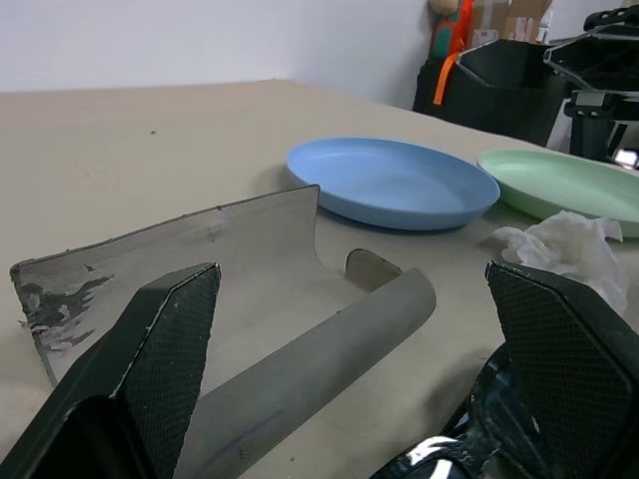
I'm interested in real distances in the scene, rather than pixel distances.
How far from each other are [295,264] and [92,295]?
11.7 centimetres

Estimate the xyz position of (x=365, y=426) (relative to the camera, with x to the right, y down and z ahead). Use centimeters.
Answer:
(1.9, 7.6, 16.0)

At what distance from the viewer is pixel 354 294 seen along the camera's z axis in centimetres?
23.4

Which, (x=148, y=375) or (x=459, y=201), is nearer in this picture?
(x=148, y=375)

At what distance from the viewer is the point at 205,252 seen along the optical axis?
20.2 cm

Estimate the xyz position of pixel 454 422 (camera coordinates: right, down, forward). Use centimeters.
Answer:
(5.4, 7.2, 15.5)

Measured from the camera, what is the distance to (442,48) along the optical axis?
4.278 feet

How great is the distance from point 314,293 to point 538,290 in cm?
16.2

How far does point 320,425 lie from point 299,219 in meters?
0.12

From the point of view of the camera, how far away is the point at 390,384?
0.592 feet

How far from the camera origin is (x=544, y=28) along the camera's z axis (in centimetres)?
101.2

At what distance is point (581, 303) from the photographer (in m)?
0.07

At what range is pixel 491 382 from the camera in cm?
15.9

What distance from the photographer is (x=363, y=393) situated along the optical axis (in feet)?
0.57

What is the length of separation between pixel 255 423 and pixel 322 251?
0.499 feet

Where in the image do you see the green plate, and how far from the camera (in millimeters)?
(569, 181), 472 millimeters

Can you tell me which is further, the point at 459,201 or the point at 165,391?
the point at 459,201

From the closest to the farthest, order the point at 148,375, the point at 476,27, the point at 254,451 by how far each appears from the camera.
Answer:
the point at 148,375, the point at 254,451, the point at 476,27
